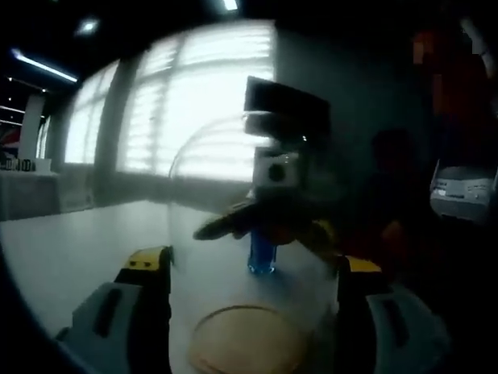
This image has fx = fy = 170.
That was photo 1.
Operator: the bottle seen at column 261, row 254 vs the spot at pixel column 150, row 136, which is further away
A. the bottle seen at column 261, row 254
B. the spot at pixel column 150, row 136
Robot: B
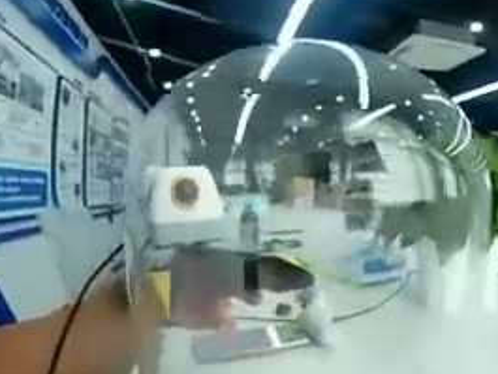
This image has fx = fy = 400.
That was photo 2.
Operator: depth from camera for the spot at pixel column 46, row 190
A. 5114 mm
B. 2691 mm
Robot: B
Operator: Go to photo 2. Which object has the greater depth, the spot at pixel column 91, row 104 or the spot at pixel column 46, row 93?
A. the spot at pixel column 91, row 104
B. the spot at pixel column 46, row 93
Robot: A
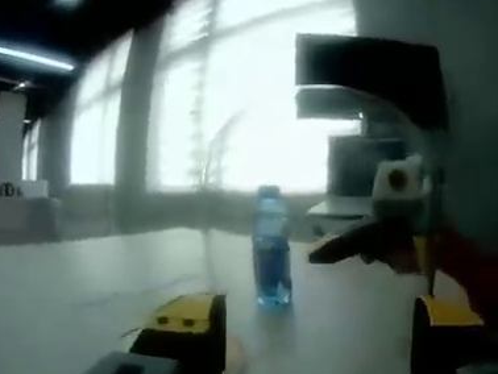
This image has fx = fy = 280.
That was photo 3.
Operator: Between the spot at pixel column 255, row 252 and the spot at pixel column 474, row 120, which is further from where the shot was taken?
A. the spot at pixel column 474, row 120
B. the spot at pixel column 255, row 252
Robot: A
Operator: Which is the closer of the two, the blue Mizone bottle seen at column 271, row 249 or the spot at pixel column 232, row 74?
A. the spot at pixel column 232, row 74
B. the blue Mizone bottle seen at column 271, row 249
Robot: B
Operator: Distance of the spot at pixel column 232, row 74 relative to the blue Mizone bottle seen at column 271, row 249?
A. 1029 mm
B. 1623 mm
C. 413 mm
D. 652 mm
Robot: B
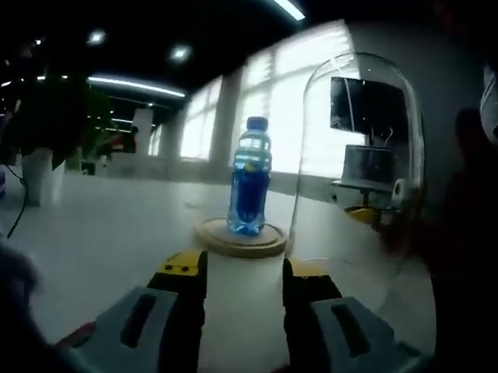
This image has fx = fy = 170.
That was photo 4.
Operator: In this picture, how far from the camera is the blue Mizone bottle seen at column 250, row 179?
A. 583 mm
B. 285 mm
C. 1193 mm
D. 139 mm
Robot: B
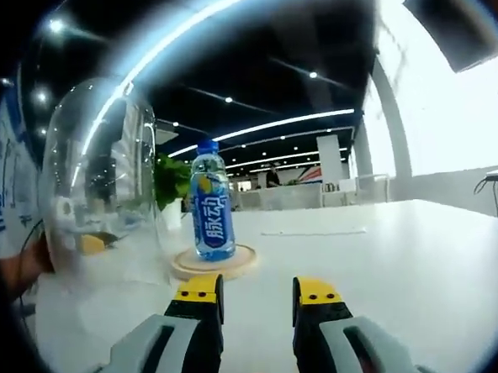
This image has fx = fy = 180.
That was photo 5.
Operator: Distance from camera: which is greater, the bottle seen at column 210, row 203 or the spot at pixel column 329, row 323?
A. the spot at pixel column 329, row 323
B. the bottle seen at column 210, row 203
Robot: B
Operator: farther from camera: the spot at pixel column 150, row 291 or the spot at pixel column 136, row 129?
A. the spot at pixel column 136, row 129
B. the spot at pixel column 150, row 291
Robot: B
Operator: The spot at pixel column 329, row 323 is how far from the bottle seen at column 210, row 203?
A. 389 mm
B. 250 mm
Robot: B
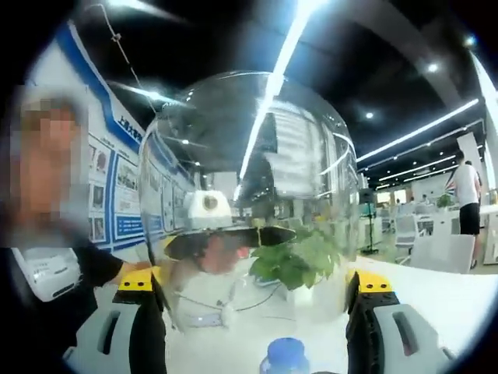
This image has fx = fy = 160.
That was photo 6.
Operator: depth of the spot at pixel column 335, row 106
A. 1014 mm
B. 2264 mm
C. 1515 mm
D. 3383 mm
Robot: B
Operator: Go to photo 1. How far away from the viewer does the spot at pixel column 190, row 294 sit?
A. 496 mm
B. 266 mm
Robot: B
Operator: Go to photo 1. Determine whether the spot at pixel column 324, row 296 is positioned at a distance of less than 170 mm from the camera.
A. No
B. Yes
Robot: A
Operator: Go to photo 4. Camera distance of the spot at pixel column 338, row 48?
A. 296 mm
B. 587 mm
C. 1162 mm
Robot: C
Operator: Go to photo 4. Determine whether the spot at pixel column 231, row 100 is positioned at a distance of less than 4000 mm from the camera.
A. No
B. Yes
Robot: B
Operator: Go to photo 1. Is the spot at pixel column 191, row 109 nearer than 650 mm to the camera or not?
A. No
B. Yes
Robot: A
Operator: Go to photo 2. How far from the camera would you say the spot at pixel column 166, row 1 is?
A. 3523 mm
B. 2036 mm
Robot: A
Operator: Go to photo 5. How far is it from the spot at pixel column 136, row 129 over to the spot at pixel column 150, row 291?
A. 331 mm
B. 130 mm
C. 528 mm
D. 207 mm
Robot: D
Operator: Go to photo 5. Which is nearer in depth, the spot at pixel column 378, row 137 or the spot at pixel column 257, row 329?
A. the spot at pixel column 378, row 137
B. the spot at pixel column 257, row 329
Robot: B
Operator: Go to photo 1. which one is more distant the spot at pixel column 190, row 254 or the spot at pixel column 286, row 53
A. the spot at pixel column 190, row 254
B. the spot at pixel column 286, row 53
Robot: B
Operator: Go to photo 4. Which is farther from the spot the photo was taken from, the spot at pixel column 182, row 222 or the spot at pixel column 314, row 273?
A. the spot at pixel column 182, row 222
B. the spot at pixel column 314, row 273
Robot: A
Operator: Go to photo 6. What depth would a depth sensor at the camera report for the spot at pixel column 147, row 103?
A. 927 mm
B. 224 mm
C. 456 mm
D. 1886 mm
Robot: D
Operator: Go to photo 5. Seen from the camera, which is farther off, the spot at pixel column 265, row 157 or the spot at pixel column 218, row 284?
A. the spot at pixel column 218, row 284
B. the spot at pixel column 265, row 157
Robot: B
